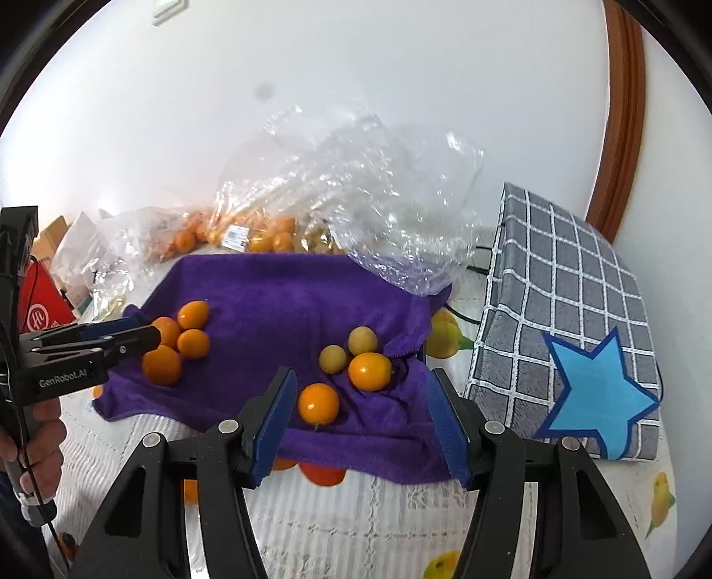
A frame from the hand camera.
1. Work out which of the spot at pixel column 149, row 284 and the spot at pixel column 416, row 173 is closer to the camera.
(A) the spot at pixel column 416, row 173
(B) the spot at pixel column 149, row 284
(A) the spot at pixel column 416, row 173
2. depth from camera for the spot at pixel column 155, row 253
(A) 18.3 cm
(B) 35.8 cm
(B) 35.8 cm
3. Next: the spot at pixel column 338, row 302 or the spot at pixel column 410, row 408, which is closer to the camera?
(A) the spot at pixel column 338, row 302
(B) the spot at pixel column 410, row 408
(B) the spot at pixel column 410, row 408
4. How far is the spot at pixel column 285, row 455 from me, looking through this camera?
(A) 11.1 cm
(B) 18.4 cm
(B) 18.4 cm
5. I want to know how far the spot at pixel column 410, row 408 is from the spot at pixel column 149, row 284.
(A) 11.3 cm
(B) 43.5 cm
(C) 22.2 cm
(B) 43.5 cm
